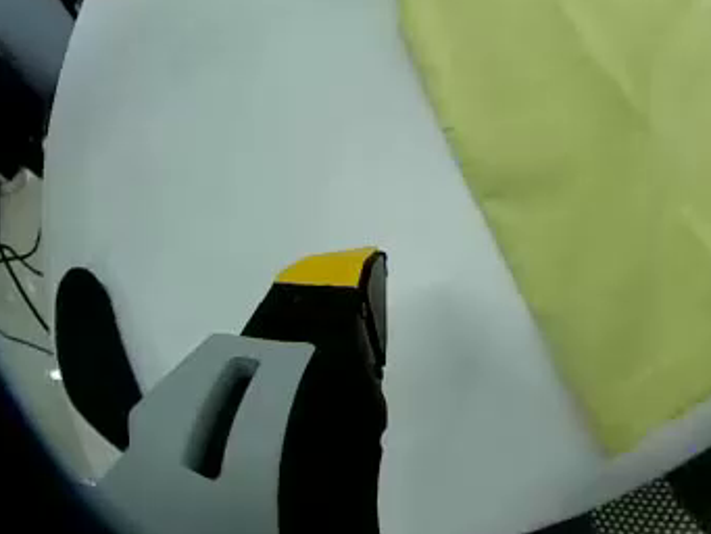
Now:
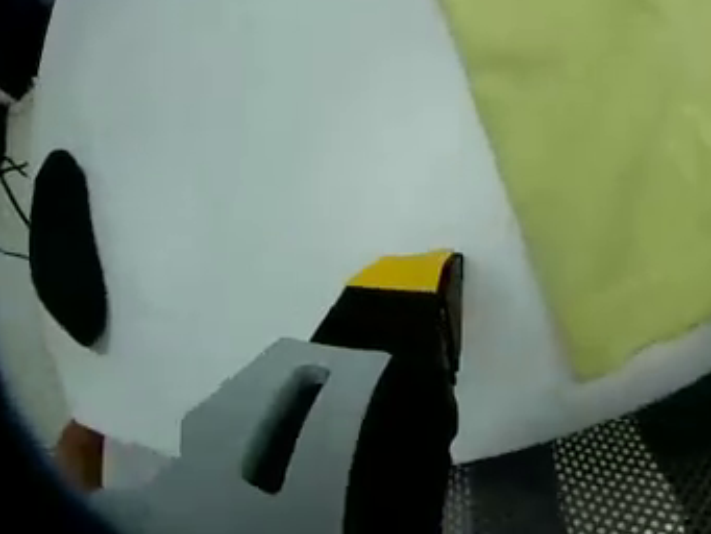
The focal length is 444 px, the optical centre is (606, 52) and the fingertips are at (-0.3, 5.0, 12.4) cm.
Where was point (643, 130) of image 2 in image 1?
[640, 233]
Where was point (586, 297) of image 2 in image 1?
[607, 385]
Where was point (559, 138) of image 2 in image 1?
[566, 250]
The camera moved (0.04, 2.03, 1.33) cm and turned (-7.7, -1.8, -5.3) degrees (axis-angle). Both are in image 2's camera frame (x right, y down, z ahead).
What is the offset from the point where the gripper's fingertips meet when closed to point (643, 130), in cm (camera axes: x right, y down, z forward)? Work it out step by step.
Same point in image 1: (640, 233)
Lens distortion: too large to triangulate
Estimated depth ≈ 14.3 cm
Right of the camera = (x - centre x) * depth / focal length = (643 - 606) * 14.3 / 444 = 1.2 cm
Down from the camera = (y - centre y) * depth / focal length = (130 - 52) * 14.3 / 444 = 2.5 cm
Offset = (right, down, depth) - fingertips = (1.2, 2.5, 14.3) - (-0.3, 5.0, 12.4) = (1.5, -2.5, 1.9) cm
If I closed now, would that point be between the fingertips? no
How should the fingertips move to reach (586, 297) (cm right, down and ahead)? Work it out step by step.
Same point in image 1: (607, 385)
Lens distortion: too large to triangulate
Estimated depth ≈ 11.6 cm
Right of the camera ≈ -0.6 cm
Down from the camera ≈ 7.2 cm
Offset = (right, down, depth) - fingertips = (-0.6, 7.2, 11.6) - (-0.3, 5.0, 12.4) = (-0.3, 2.2, -0.8) cm
If I closed now, would that point be between the fingertips? no
